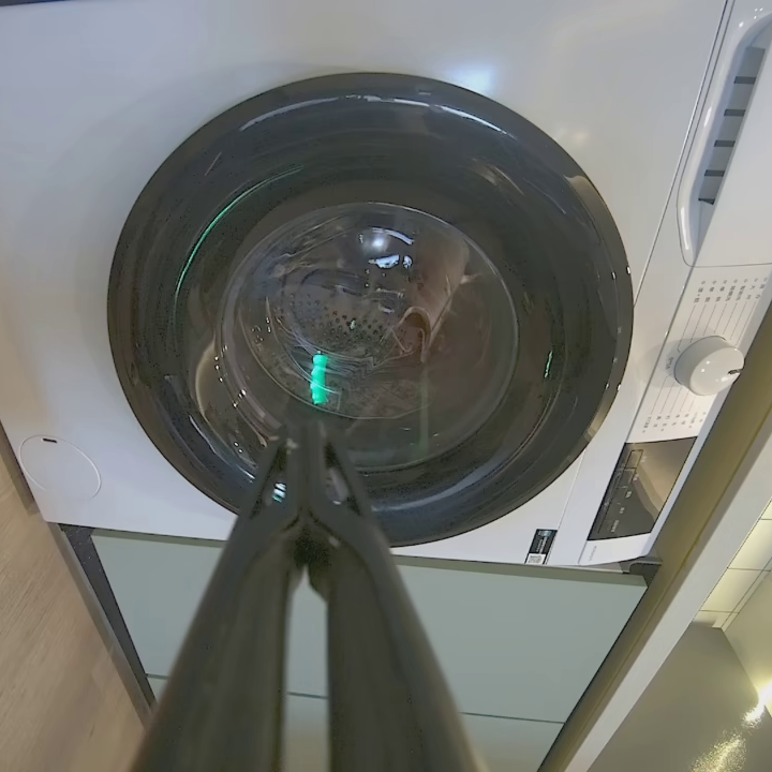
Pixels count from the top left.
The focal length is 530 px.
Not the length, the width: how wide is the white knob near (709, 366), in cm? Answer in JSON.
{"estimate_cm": 5.1}

